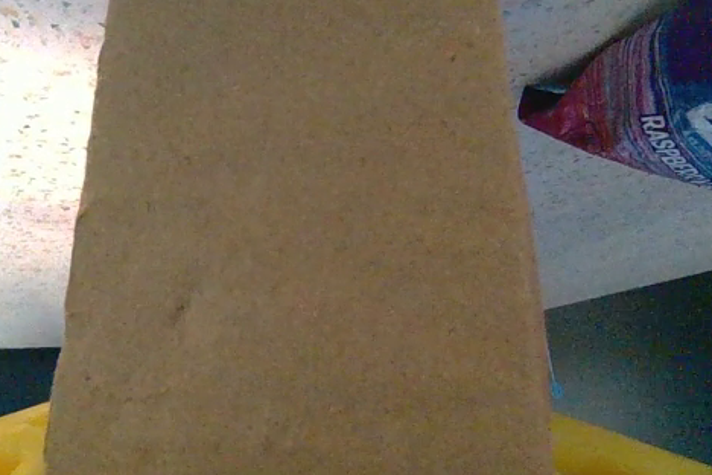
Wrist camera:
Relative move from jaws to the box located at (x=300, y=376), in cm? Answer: 0.2 cm to the right; 2.9 cm up; 2.1 cm back
